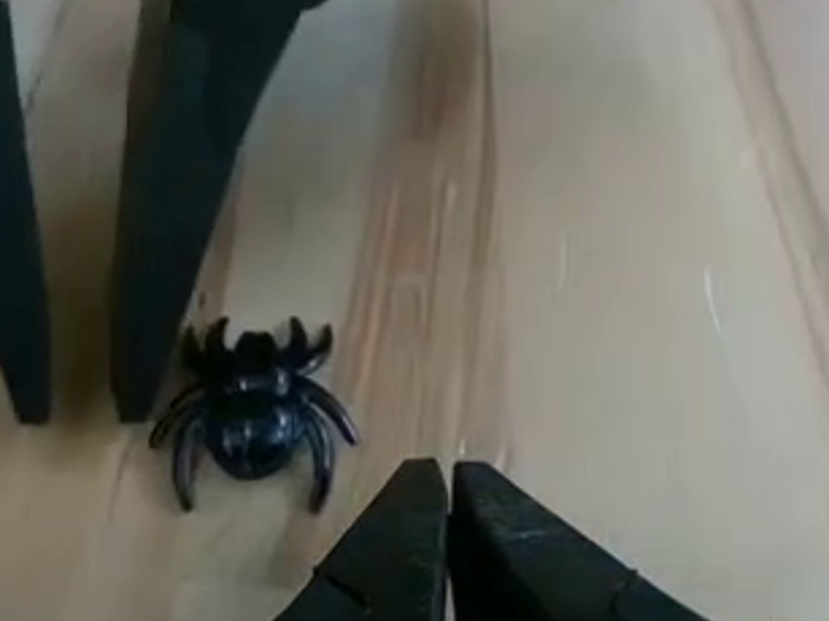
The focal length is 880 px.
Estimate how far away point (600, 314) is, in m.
0.138
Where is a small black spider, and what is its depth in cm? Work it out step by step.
Position in the image: (257, 409)
Edge pixels: (166, 412), (350, 416)
Size in the image = √((350 − 166)² + (416 − 412)²) = 184 px
True size ≈ 2.6 cm
Distance = focal length × true size / size in the image = 880 × 2.6 / 184 = 12.4 cm
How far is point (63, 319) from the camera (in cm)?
13.3
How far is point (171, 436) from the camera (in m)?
0.123
